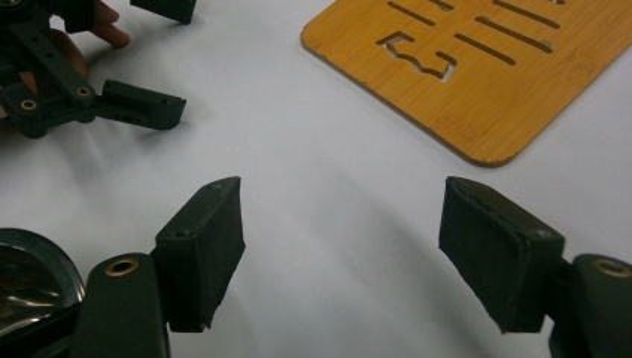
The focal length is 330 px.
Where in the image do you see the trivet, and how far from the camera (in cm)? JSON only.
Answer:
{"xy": [476, 82], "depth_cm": 15.4}

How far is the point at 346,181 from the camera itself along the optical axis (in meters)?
0.15

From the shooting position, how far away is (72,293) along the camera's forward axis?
102 millimetres

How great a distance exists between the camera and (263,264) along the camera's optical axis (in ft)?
0.47

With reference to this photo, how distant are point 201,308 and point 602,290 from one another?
7.7 cm

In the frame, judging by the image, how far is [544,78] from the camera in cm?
14.6

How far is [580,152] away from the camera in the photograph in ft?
0.43

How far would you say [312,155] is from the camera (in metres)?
0.16

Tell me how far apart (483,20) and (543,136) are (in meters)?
0.07

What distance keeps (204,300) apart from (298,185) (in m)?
0.09

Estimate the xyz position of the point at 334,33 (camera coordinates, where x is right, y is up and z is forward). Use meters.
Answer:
(0.011, 0.085, 0.190)

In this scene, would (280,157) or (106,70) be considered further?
(106,70)

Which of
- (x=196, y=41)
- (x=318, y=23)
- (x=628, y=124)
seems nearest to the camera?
(x=628, y=124)

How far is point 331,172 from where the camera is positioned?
154 millimetres

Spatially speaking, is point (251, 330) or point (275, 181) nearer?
point (251, 330)

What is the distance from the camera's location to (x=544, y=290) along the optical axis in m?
0.07

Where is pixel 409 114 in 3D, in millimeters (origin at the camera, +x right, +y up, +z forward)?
(45, 31, 155)
